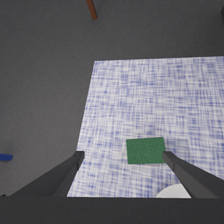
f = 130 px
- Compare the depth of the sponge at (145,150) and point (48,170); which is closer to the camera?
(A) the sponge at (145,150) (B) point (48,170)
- A
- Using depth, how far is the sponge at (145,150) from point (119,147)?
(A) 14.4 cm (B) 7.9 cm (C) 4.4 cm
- B
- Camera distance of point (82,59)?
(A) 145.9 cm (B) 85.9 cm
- A
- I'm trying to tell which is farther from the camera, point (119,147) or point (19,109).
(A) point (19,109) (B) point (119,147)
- A
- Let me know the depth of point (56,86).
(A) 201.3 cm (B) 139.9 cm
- B
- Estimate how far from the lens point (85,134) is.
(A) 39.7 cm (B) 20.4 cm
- A
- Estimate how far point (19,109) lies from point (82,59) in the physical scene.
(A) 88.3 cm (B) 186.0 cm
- A
